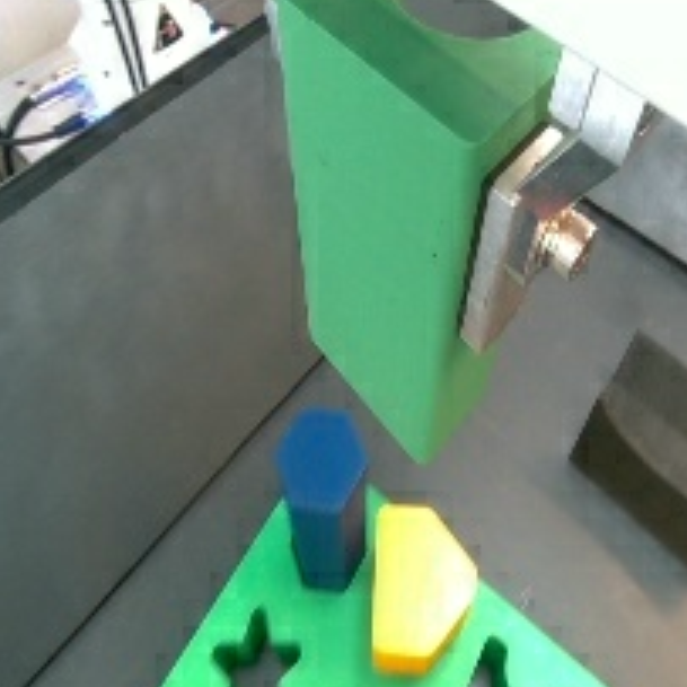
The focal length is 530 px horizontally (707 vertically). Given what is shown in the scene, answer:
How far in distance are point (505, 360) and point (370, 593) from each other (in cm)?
22.5

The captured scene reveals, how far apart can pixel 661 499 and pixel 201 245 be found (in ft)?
1.265

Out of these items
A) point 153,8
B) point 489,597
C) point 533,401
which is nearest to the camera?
point 489,597

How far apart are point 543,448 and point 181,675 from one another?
310mm

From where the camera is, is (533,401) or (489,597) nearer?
(489,597)

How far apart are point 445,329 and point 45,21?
2.828ft

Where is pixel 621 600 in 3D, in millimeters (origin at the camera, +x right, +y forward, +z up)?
(209, 392, -146)

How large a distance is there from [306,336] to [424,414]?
0.323m

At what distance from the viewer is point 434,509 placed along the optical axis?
431 millimetres

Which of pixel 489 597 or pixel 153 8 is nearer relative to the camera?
pixel 489 597

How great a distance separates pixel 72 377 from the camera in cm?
39.0

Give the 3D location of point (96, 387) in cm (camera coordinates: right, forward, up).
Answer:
(-18.3, 39.8, -2.4)

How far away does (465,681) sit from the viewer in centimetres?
32.6

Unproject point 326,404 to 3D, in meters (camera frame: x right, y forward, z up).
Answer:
(-0.015, 0.479, -0.041)

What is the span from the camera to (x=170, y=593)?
1.339 feet

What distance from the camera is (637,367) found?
1.504ft

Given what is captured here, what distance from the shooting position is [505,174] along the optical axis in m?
0.109

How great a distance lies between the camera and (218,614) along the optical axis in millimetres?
351

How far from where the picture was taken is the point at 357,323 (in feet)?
0.583

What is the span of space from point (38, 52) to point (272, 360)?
0.602 m

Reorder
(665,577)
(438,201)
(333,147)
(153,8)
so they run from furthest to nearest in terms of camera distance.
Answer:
(153,8) > (665,577) > (333,147) > (438,201)

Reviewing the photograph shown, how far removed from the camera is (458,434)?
460 millimetres

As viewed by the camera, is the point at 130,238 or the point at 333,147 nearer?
the point at 333,147
